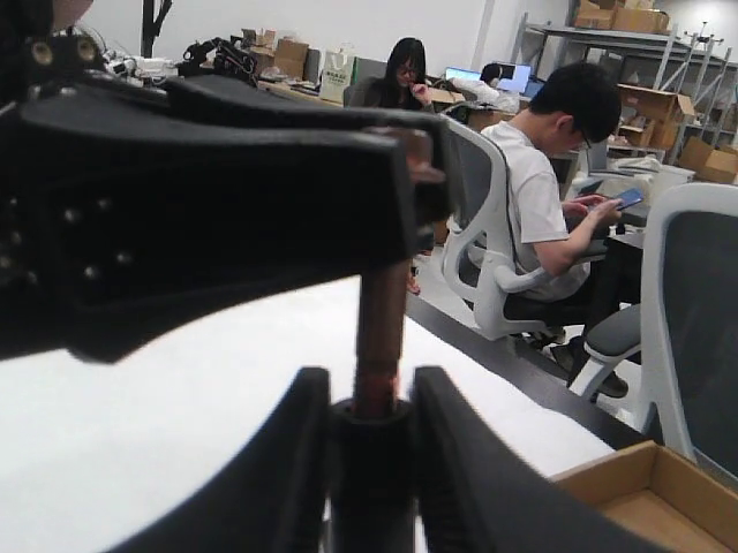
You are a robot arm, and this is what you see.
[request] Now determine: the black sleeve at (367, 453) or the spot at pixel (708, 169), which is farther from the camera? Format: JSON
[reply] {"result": "spot at pixel (708, 169)"}
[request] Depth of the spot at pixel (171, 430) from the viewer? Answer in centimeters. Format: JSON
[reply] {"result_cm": 44.9}
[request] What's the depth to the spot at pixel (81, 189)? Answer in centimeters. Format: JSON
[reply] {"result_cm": 10.6}
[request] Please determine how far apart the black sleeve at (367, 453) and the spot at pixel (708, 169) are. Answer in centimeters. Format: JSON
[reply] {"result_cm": 619.9}
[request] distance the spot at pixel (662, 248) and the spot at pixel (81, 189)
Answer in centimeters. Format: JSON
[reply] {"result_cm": 75.0}
